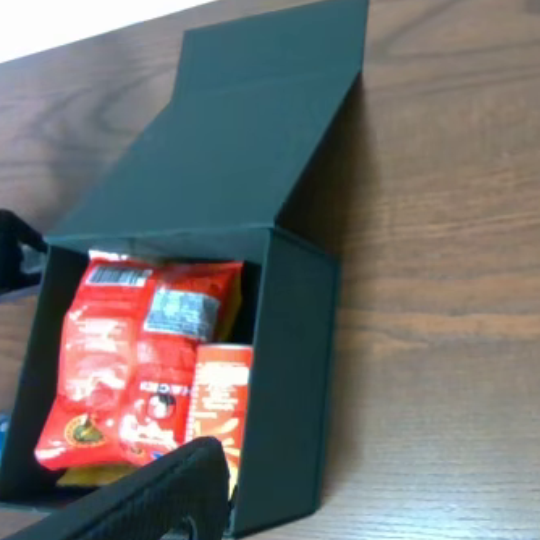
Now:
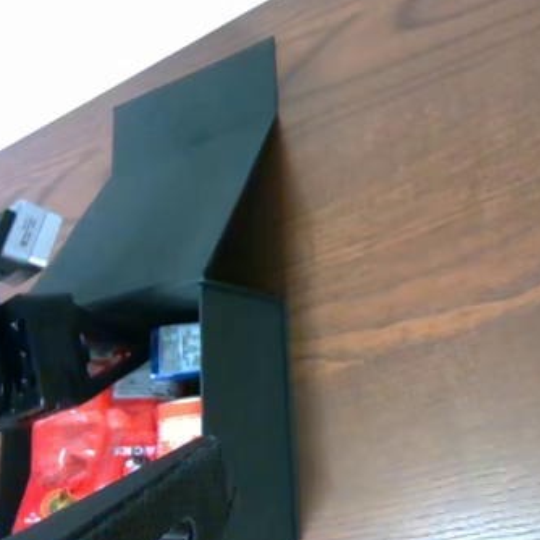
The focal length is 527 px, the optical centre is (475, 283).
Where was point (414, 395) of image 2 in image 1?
[478, 392]
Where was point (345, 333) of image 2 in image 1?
[413, 313]
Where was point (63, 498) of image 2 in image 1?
[87, 426]
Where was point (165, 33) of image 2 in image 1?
out of view
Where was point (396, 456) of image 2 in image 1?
[447, 451]
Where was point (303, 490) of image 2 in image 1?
[338, 465]
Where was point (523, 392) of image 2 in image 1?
out of view
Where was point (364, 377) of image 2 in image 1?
[426, 362]
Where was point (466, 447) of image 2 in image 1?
[525, 457]
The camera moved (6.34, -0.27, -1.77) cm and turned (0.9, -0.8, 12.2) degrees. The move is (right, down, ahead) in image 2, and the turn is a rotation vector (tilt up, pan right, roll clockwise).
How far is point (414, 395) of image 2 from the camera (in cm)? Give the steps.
In image 1: (478, 392)
Lens distortion: small
Corrected for the turn = (478, 392) rotated by (-0.9, 0.8, -12.2) degrees = (509, 397)
Shift in x = 509 - 414 = 95 px
Pixels from centre = 509 - 475 = 34 px
Depth = (focal length * move right - pixels from centre * move ahead) / shift = (527 * 6.34 - 34 * (-1.77)) / 95 = (3341.18 - (-60.18)) / 95 = 3401.36 / 95 = 35.8 cm
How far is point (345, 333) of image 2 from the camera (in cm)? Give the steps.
In image 1: (413, 313)
Lens distortion: small
Corrected for the turn = (413, 313) rotated by (-0.9, 0.8, -12.2) degrees = (429, 333)
Shift in x = 429 - 345 = 84 px
Pixels from centre = 429 - 475 = -46 px
Depth = (focal length * move right - pixels from centre * move ahead) / shift = (527 * 6.34 - (-46) * (-1.77)) / 84 = (3341.18 - 81.42) / 84 = 3259.76 / 84 = 38.8 cm
